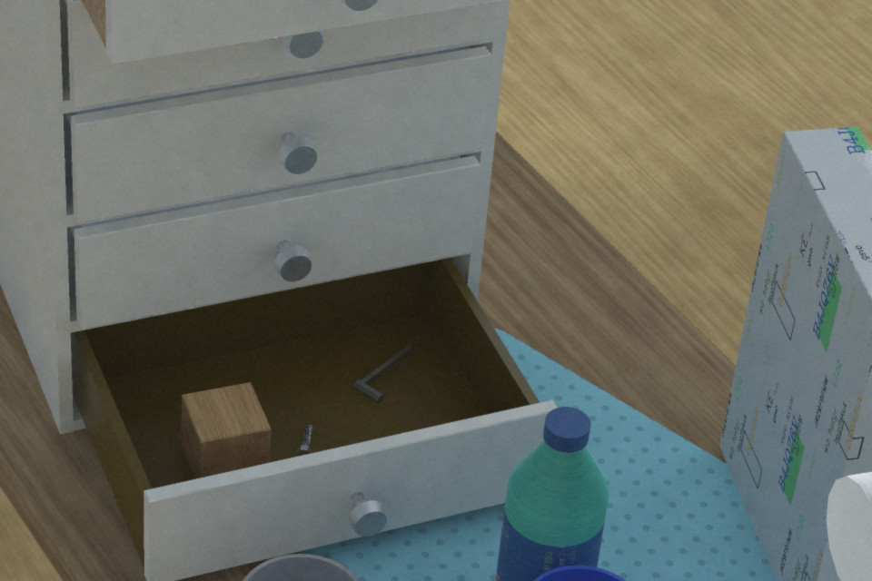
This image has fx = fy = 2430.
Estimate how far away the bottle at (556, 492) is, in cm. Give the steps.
Actual span ~ 11.6 cm
Edges: (547, 571), (568, 406)
Span in pixels = sqrt((568 - 547)**2 + (571 - 406)**2) = 166 px
Distance = focal length * actual span / span in pixels = 2430 * 11.6 / 166 = 169.8 cm
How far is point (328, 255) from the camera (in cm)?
179.7
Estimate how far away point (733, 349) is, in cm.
291.4
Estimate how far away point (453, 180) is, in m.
1.797
